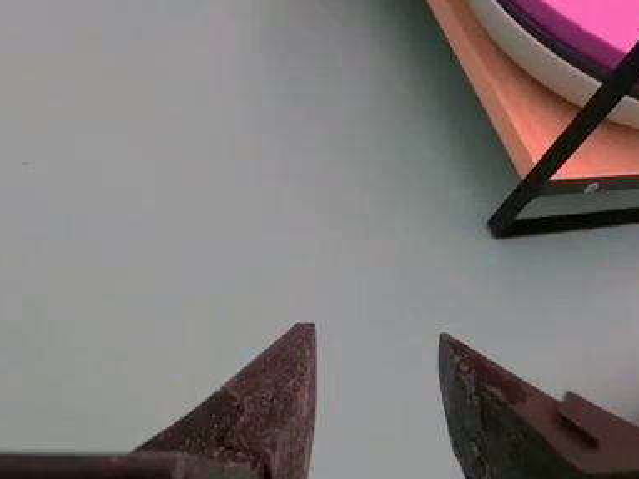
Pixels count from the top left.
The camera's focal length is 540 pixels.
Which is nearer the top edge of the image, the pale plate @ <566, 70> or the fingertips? The pale plate @ <566, 70> is closer to the top edge than the fingertips.
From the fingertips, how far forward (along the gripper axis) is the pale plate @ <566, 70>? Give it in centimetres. About 17.2 cm along the axis.
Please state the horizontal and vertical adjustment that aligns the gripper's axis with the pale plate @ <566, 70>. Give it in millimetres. Shift 106 mm to the right and 46 mm up.
